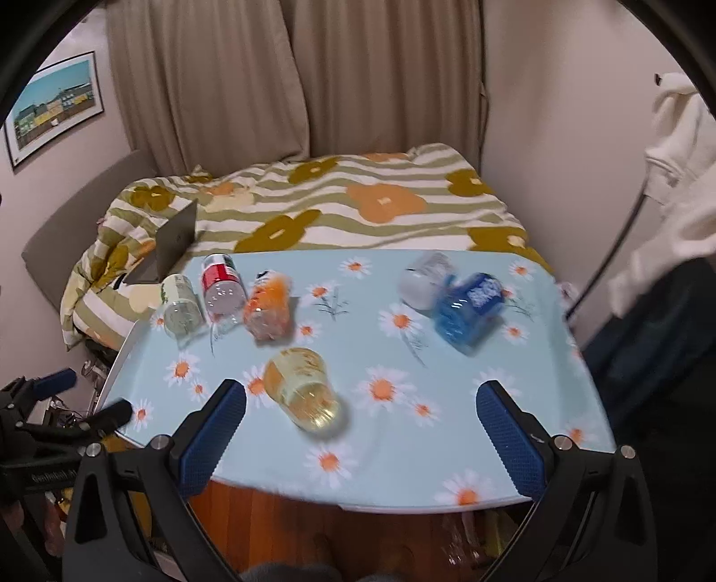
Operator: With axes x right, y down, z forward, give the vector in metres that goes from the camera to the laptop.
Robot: -0.663, -0.190, 0.806
